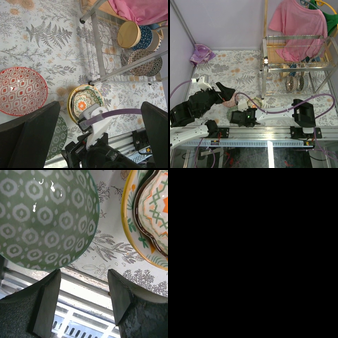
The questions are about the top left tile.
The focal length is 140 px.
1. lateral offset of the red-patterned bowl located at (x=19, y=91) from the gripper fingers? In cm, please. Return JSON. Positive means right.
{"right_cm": -21.8}
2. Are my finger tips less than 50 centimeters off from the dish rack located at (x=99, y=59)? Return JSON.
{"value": true}
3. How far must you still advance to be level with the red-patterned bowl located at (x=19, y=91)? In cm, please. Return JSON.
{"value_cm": 13.6}
